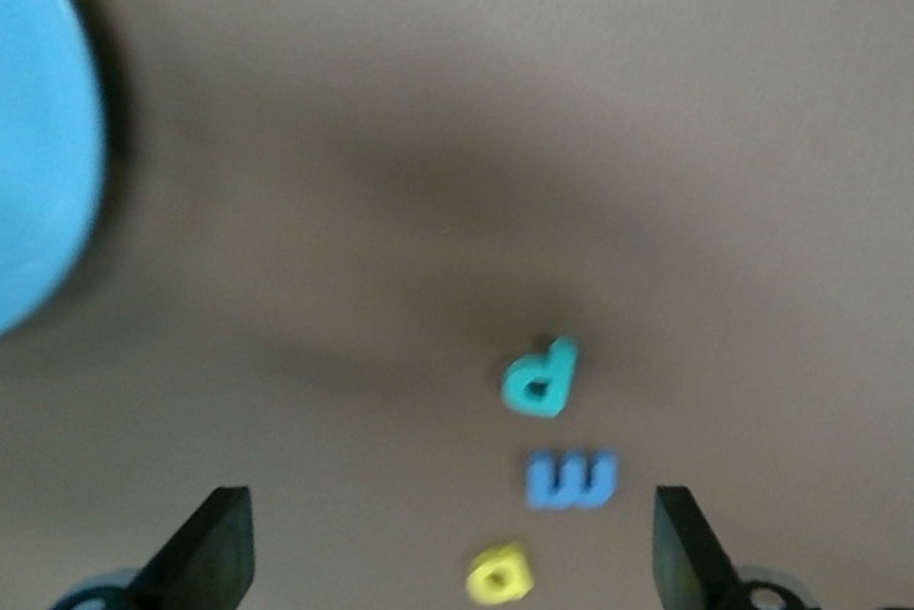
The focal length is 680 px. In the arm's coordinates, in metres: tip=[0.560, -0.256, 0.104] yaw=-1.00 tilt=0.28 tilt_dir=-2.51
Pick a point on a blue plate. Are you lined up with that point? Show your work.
Blue plate: pixel (18, 139)
Where the gripper would land: (464, 298)
Error right in the picture ≈ -0.153 m
Error up in the picture ≈ 0.070 m
Picture right, in the arm's axes = (cos(yaw), sin(yaw)) = (cos(-1.00), sin(-1.00)) = (0.540, -0.841)
Picture up, in the arm's axes = (-sin(yaw), cos(yaw)) = (0.841, 0.540)
Move = error right × picture right + error up × picture up = -0.153 × (0.540, -0.841) + 0.070 × (0.841, 0.540) = (-0.024, 0.166) m
Target = tip + move = (0.560, -0.256) + (-0.024, 0.166) = (0.536, -0.090) m
Distance to move = √((-0.024)² + 0.166²) = 0.168 m
Lined up (within 0.02 m)? 0.168 ≥ 0.02, so no
